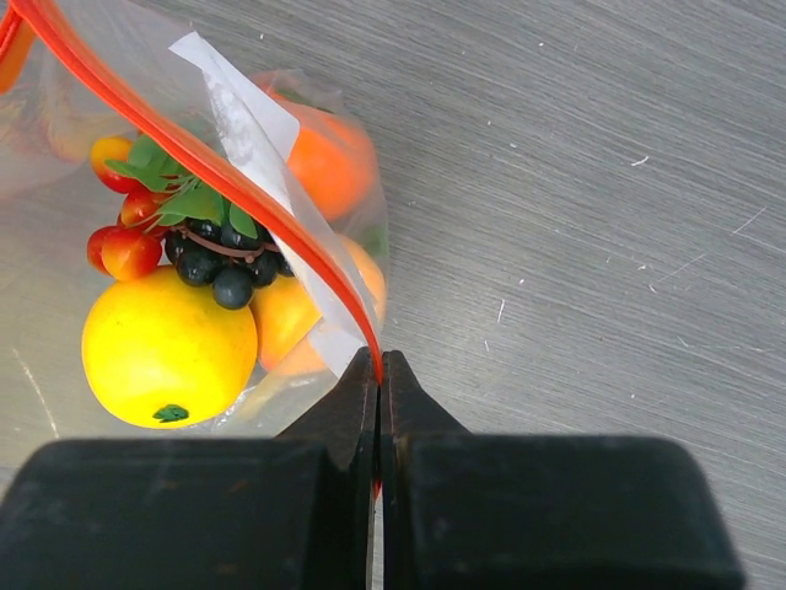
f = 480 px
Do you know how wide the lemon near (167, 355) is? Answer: 7.4 cm
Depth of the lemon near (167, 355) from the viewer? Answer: 20.6 cm
